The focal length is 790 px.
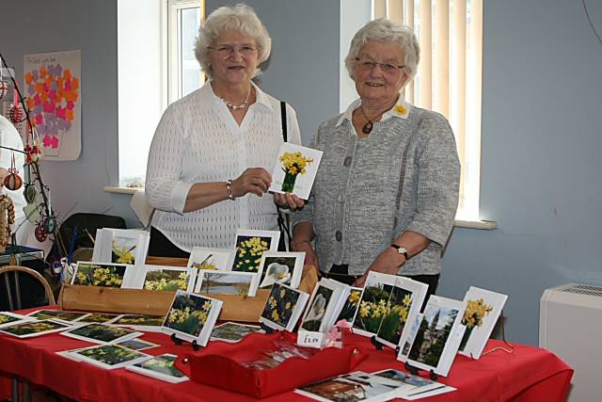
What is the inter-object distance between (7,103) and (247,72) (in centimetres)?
442

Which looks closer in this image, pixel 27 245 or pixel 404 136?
pixel 404 136

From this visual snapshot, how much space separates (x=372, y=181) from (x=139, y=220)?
133 inches

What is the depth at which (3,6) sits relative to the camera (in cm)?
672

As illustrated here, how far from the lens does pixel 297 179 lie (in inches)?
94.6

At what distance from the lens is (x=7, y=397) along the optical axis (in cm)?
242

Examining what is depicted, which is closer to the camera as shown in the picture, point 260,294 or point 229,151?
point 260,294

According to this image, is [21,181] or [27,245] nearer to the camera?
[21,181]

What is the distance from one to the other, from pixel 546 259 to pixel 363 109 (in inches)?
49.8

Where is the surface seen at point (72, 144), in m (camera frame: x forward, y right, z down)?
(6.08, -1.75, -0.43)

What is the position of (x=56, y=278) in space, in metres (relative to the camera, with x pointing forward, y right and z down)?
(3.60, -1.11, 0.35)

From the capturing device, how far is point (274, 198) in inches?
102

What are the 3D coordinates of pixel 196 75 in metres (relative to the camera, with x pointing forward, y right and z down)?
(5.69, -0.75, -0.90)

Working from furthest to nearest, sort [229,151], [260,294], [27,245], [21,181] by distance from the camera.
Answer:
[27,245] → [21,181] → [229,151] → [260,294]

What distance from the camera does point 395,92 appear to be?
2.47 m

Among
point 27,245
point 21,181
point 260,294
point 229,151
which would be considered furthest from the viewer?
point 27,245

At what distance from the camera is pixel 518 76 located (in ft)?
11.0

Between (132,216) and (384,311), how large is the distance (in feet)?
12.9

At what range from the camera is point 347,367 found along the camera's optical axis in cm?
179

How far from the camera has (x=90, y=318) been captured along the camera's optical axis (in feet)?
7.48

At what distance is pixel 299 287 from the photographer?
2.19 m

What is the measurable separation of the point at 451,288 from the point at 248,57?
1.63 metres

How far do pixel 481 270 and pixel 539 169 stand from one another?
0.54 m
